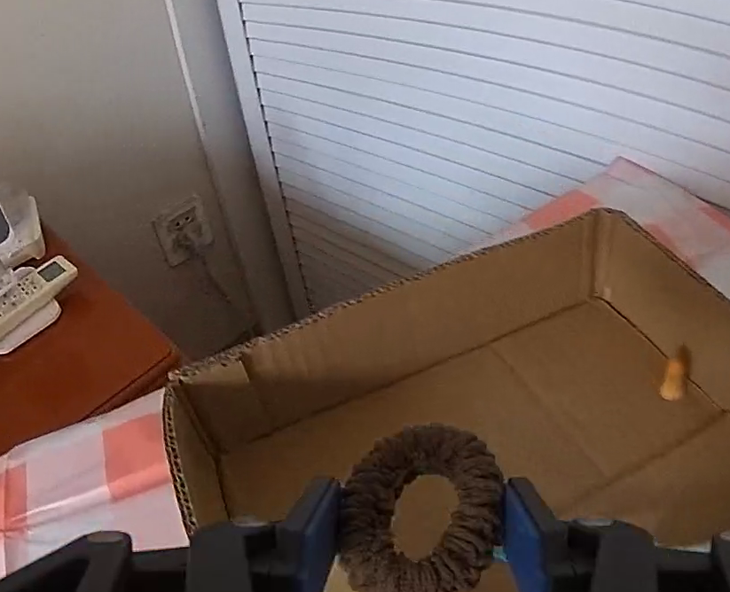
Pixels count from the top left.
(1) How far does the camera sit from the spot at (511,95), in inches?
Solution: I'd say 22.0 in.
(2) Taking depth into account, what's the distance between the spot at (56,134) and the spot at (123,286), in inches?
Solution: Estimated: 10.1 in.
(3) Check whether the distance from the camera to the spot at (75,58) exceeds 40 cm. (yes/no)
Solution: Yes.
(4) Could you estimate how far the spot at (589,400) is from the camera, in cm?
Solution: I'd say 31.6 cm.
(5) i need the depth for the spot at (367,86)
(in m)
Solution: 0.693 m.
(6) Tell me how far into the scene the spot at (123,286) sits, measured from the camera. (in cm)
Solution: Roughly 91.8 cm from the viewpoint.
